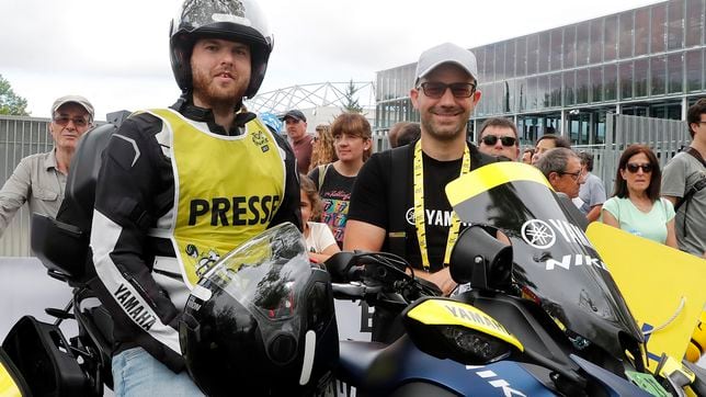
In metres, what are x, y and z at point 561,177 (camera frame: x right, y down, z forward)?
(1.65, -0.17, 5.85)

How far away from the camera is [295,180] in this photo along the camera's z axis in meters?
2.94

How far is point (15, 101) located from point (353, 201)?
65.5 metres

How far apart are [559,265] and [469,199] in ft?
1.08

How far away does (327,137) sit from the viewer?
22.4ft

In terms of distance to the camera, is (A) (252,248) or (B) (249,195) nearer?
(A) (252,248)

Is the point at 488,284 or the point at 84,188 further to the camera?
the point at 84,188

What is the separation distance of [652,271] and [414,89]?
1.31 m

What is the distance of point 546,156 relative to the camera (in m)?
6.00

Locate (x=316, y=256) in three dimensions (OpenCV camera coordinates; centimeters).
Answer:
(-23, 36, 458)

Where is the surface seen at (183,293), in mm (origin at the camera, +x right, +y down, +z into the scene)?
(-578, 324, 2523)

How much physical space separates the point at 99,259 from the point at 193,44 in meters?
0.87

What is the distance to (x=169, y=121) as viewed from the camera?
2557mm

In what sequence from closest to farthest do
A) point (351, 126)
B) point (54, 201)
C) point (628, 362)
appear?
1. point (628, 362)
2. point (54, 201)
3. point (351, 126)

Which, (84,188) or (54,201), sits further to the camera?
(54,201)

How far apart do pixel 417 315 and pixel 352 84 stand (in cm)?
6945

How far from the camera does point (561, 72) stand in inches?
1109

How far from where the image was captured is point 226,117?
2766 millimetres

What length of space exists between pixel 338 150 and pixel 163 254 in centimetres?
347

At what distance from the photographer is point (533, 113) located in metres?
29.1

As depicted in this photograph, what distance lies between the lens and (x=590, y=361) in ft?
5.82

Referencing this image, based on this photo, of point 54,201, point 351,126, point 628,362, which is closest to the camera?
point 628,362

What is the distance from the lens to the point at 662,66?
23797mm
